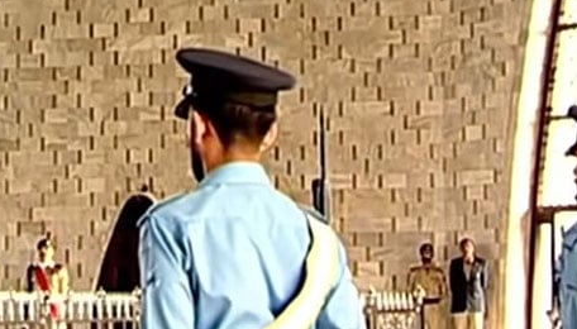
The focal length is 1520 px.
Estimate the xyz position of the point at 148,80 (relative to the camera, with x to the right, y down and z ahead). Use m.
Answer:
(-1.62, -0.98, 17.62)

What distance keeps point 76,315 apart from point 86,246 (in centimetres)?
828

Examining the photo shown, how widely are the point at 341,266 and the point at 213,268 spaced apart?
29 centimetres

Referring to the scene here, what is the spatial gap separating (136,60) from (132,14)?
55cm

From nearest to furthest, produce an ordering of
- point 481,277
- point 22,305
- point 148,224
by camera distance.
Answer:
point 148,224 < point 22,305 < point 481,277

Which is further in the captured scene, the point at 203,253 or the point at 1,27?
the point at 1,27

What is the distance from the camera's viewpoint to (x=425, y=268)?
1597 cm

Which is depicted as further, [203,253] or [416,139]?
[416,139]

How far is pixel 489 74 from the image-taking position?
16.3 metres

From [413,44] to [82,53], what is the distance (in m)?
3.97

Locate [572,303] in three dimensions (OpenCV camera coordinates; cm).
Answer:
(72, 35, 383)

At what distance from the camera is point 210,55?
3204mm

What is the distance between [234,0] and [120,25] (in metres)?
1.41

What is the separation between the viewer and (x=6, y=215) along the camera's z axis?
1791 centimetres

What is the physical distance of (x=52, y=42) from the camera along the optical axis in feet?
59.0

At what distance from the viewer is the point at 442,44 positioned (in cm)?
1659

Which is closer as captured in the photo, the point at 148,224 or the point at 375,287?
the point at 148,224

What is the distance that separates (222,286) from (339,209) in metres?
13.7

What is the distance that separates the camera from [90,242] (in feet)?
57.6

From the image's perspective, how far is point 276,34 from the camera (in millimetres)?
17260

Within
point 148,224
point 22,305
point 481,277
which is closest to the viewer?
point 148,224

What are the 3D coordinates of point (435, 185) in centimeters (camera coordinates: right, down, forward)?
(160, 23, 1646)

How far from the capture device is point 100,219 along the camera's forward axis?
17.6m
